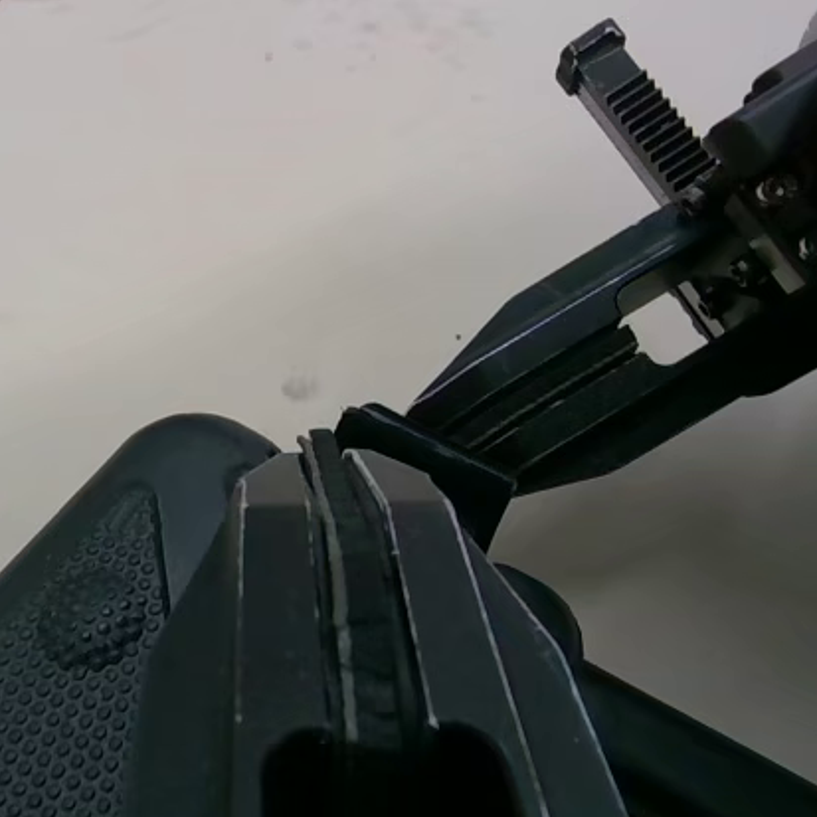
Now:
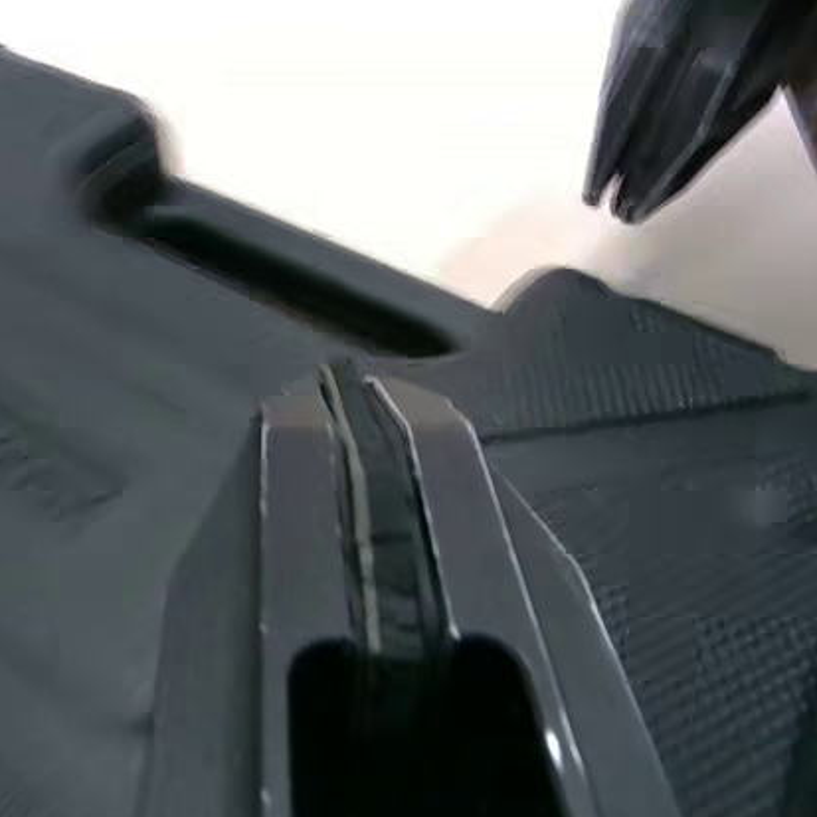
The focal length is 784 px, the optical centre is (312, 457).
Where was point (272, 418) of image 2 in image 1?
on the gripper
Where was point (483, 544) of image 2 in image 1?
on the gripper
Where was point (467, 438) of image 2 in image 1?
on the gripper
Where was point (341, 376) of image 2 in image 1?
on the gripper
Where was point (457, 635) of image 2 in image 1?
on the gripper
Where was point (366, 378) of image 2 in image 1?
on the gripper
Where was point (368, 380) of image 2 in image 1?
on the gripper
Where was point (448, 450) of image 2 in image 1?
on the gripper
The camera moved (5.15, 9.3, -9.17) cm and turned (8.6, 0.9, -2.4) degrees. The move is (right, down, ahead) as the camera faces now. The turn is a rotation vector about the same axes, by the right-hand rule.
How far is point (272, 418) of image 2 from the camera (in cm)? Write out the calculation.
In image 1: it moves with the camera, so can't triangulate
Depth by eye ≈ 7.5 cm
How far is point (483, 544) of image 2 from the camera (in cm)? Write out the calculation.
In image 1: it moves with the camera, so can't triangulate
Depth by eye ≈ 6.2 cm
